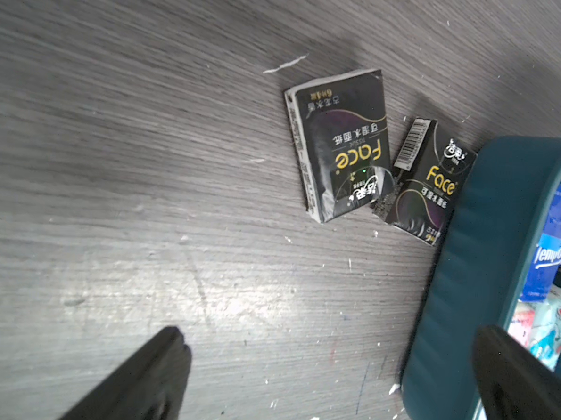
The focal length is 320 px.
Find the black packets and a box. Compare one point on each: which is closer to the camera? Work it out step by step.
Black packets: at (341, 145), depth ≈ 15.0 cm
Box: at (487, 237), depth ≈ 19.9 cm
Comparison: 15.0 < 19.9
Answer: black packets
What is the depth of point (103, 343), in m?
0.137
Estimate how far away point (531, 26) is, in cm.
24.1
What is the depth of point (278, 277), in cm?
17.5
